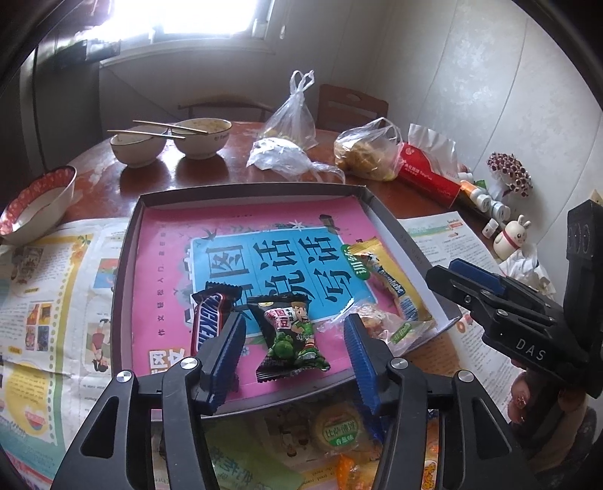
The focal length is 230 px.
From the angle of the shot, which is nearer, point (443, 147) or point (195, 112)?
point (443, 147)

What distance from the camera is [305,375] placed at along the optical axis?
159 millimetres

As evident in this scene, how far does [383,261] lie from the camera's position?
0.717ft

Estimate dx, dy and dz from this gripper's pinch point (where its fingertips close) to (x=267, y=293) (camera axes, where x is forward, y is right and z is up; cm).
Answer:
(7.2, -2.6, 0.4)

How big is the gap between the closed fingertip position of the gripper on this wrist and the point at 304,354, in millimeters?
35

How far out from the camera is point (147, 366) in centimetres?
13.2

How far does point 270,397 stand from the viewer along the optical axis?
0.14 m

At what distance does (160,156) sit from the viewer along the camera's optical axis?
14.22 inches

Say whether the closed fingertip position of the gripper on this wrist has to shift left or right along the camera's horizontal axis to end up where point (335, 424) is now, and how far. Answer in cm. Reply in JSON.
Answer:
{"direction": "right", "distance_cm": 2.6}

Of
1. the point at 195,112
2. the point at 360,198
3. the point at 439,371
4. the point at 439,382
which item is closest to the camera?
the point at 439,382

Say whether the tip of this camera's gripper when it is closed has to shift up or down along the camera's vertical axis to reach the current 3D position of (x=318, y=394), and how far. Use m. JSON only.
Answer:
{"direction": "down", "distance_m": 0.048}

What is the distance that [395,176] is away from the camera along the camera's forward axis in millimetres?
444

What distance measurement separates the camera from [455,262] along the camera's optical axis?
18.2cm

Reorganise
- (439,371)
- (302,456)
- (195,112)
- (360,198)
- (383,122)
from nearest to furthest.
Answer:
(302,456) < (439,371) < (360,198) < (383,122) < (195,112)

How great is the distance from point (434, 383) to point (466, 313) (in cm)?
25.9

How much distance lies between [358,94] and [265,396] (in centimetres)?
131.7

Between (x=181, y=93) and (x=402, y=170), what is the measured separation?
3.585 feet

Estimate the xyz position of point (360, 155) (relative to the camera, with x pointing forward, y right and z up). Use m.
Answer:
(0.411, 0.122, 0.199)

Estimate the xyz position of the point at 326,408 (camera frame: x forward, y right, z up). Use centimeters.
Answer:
(13.3, 2.0, -10.1)

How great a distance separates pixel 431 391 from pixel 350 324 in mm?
52

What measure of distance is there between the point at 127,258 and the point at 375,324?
21.4 cm

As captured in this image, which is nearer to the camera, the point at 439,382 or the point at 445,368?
the point at 439,382

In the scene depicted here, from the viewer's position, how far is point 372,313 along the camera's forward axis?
164 mm

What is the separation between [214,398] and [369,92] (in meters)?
1.55

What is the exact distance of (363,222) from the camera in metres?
0.30

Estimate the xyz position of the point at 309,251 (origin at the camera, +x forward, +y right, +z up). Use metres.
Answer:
(0.247, 0.013, 0.007)

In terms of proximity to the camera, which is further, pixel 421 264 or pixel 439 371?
pixel 421 264
